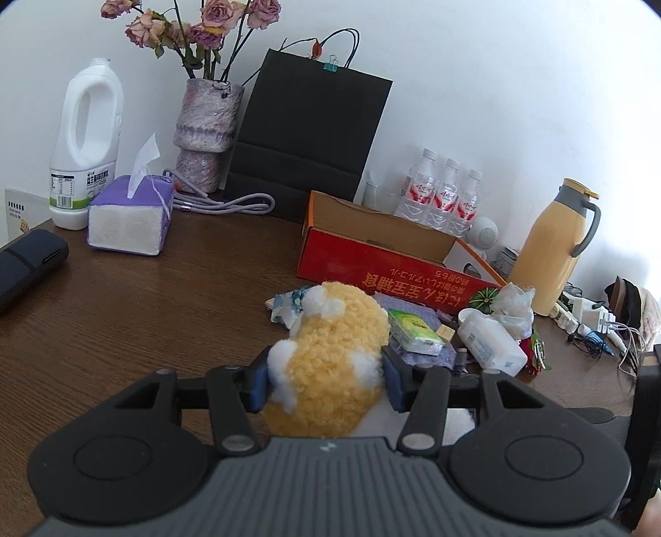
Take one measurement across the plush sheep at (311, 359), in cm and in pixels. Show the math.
Physical span ≈ 5.0 cm
Edges: (268, 354), (381, 368)
Apparent span = √((381 - 268)² + (368 - 354)²) = 114 px
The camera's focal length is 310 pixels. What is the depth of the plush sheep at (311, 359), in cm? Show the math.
Depth = focal length · physical span / apparent span = 310 · 5.0 / 114 = 13.6 cm
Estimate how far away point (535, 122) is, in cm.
60.0
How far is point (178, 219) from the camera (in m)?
0.454
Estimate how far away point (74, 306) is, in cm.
21.9
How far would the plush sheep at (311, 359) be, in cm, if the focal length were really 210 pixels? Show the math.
Depth = focal length · physical span / apparent span = 210 · 5.0 / 114 = 9.2 cm
